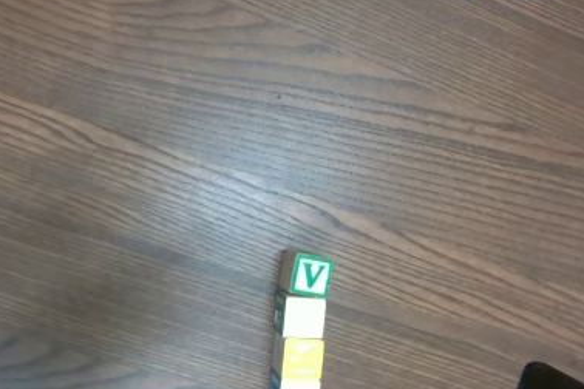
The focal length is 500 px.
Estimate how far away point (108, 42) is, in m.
0.367
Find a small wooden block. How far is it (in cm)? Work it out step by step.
Location: (300, 312)
Edge pixels: (275, 313), (325, 318)
Apparent span = sqrt((325 - 275)**2 + (318 - 313)**2) = 50 px
Actual span ~ 3.7 cm
Distance from the camera = focal length * actual span / apparent span = 500 * 3.7 / 50 = 37.0 cm
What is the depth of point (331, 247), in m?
0.401
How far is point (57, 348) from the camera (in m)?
0.363
